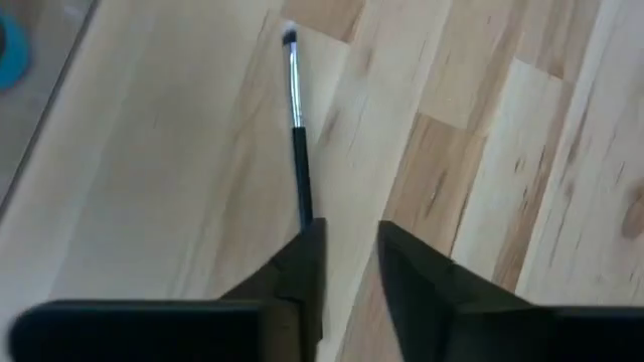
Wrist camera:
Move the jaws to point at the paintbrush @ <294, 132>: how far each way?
In the plane at right angles to the fingers, the tool must move to align with the paintbrush @ <294, 132> by 1.0 in left and 1.0 in up.
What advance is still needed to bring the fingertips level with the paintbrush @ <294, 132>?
The approach depth from the fingertips to the paintbrush @ <294, 132> is about 2.4 in.
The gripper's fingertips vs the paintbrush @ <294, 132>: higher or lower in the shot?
In the shot, the gripper's fingertips appear lower than the paintbrush @ <294, 132>.
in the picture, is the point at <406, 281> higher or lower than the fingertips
In the picture, the point at <406, 281> appears lower than the fingertips.
